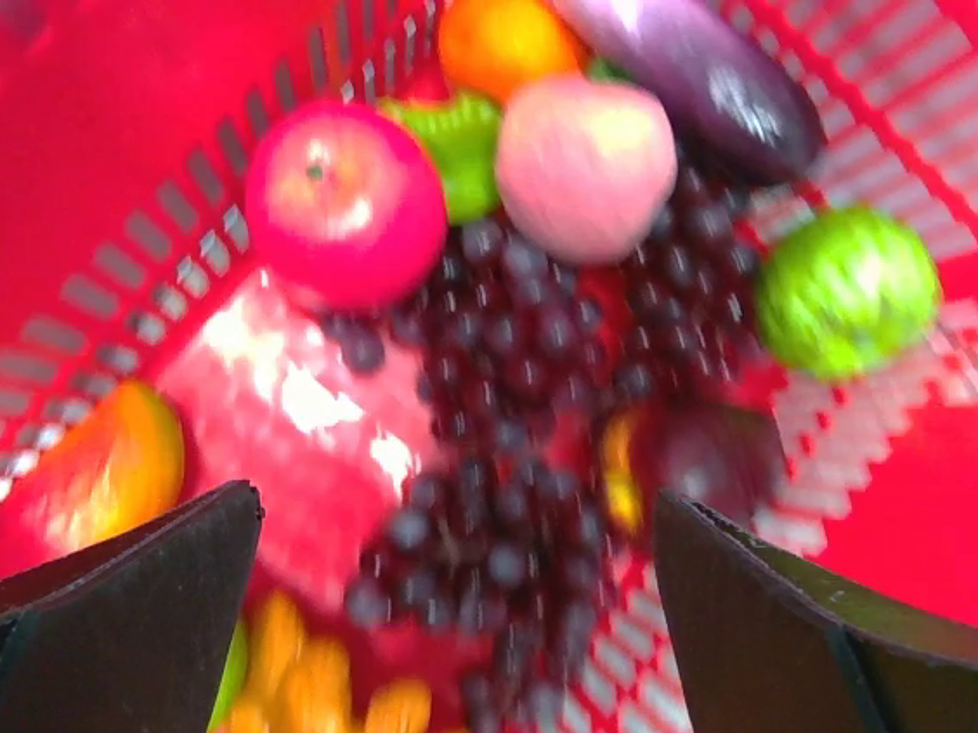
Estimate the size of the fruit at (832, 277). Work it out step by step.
Physical size ≈ 6.8 cm
Edge pixels: (800, 228), (887, 359)
Apparent size = √((887 - 800)² + (359 - 228)²) = 157 px
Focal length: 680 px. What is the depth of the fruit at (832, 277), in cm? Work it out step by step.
Depth = focal length × physical size / apparent size = 680 × 6.8 / 157 = 29.5 cm
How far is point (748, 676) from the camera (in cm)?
9.5
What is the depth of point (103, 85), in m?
0.175
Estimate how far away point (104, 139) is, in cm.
18.9
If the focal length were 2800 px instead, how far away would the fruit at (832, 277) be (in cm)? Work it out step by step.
Depth = focal length × physical size / apparent size = 2800 × 6.8 / 157 = 121.3 cm
